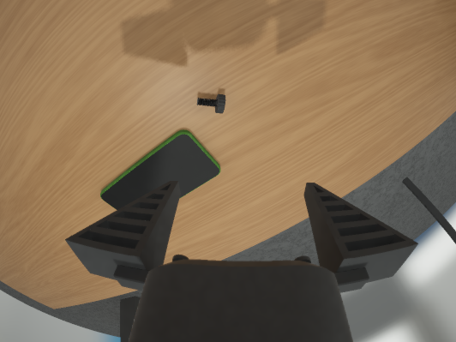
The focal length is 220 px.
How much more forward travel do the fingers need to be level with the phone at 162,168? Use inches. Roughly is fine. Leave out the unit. 4
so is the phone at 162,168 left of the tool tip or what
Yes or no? yes
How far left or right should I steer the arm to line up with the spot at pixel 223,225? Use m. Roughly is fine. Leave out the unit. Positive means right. -0.03
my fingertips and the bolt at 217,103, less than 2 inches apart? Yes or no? no
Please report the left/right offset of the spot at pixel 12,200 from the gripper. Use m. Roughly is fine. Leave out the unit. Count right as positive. -0.38
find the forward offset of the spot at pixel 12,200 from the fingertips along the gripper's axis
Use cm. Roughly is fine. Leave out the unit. 5
